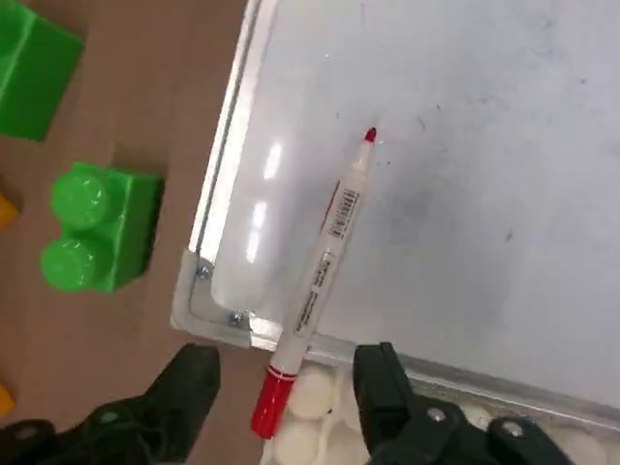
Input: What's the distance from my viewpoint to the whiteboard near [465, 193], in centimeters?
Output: 19.8cm
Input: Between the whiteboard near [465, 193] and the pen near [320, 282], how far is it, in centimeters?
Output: 9.0cm
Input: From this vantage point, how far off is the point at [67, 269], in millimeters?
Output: 171mm
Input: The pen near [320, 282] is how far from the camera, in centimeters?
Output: 18.6cm
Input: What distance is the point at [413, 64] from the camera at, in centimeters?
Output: 18.9cm
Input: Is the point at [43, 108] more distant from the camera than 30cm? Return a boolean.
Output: false
